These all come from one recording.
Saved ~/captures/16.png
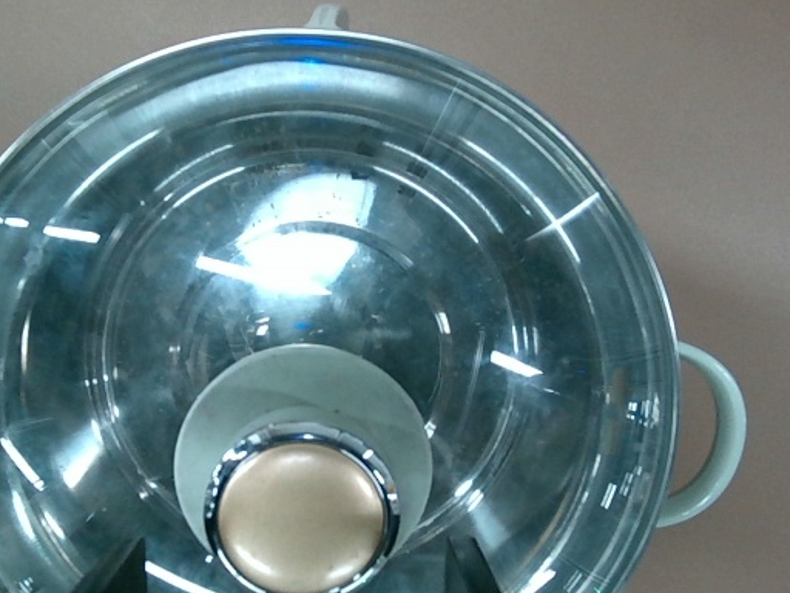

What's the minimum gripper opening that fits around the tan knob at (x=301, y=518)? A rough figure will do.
Approx. 4 cm.
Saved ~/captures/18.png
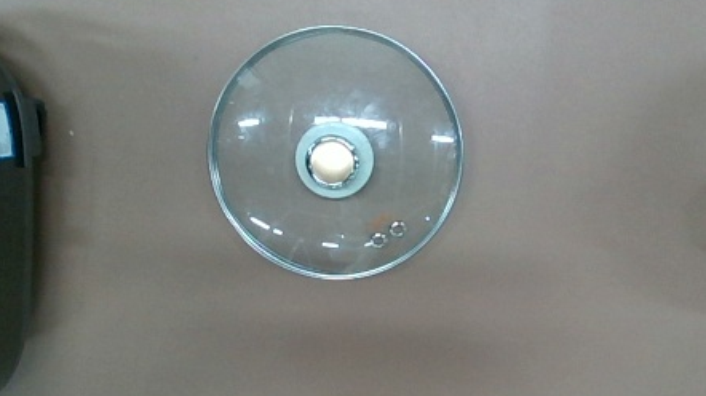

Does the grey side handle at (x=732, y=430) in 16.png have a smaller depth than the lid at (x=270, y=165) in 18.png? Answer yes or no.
Yes.
